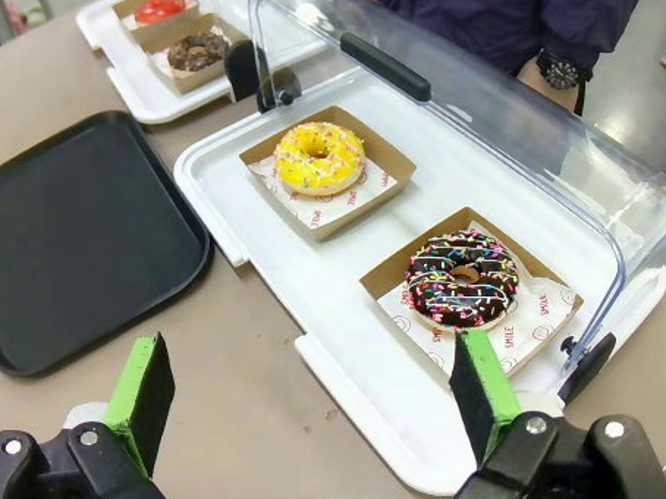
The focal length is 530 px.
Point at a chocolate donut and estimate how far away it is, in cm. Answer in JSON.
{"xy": [459, 279], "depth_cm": 40.9}
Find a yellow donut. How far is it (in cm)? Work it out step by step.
Pixel: (320, 154)
Edge pixels: (275, 158), (363, 158)
Apparent size = 363 − 275 = 88 px
True size ≈ 8.6 cm
Depth = focal length × true size ÷ apparent size = 530 × 8.6 ÷ 88 = 51.8 cm
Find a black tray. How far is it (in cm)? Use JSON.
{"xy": [85, 238], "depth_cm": 51.9}
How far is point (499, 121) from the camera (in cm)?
33.4
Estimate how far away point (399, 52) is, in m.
0.391
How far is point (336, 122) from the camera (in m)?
0.576
